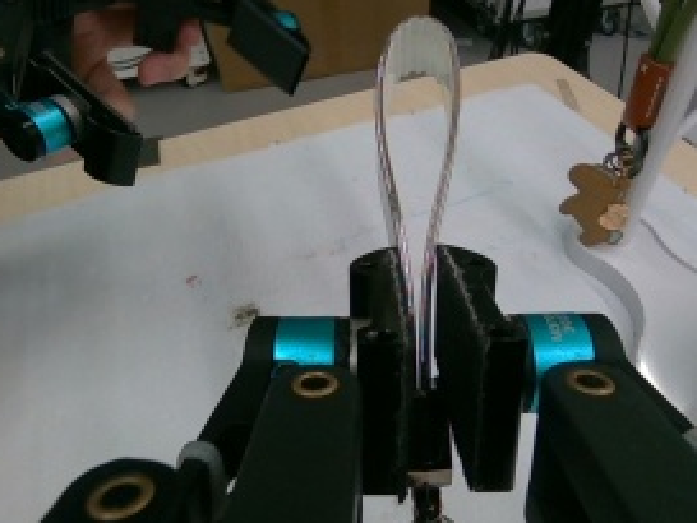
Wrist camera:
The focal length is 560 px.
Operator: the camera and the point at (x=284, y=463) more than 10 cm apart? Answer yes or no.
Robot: no
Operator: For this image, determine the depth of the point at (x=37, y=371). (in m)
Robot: That's 0.317 m.
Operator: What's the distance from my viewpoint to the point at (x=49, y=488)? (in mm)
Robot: Around 267 mm.
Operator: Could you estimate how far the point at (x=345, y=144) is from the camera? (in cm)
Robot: 47.6 cm.
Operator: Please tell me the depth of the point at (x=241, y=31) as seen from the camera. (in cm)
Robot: Maybe 24.4 cm.
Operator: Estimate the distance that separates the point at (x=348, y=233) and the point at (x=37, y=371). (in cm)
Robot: It's about 21.0 cm.
